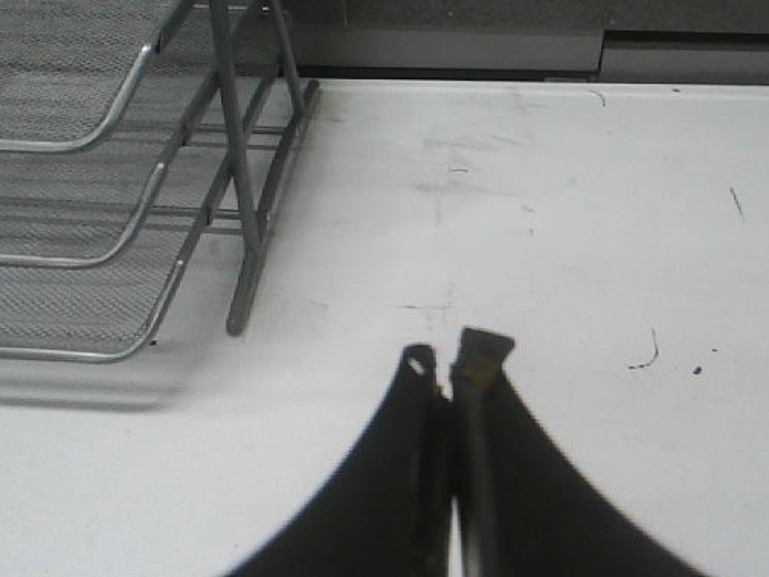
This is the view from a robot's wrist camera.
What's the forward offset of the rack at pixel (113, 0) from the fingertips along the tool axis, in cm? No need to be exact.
37 cm.

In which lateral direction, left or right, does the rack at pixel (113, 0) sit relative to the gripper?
Left.

